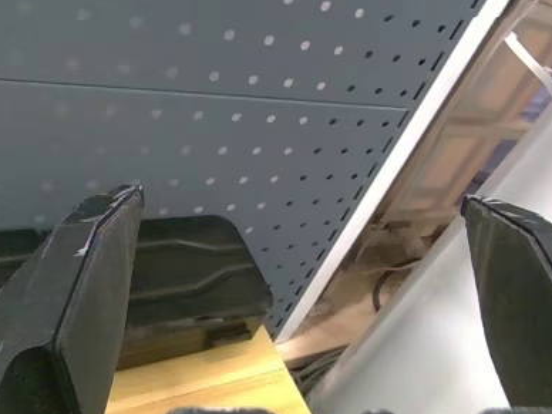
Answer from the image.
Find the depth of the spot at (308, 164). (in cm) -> In camera coordinates, the spot at (308, 164) has a depth of 37.3cm.
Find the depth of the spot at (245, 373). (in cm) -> In camera coordinates, the spot at (245, 373) has a depth of 31.7cm.
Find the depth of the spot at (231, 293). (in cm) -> In camera coordinates, the spot at (231, 293) has a depth of 31.1cm.
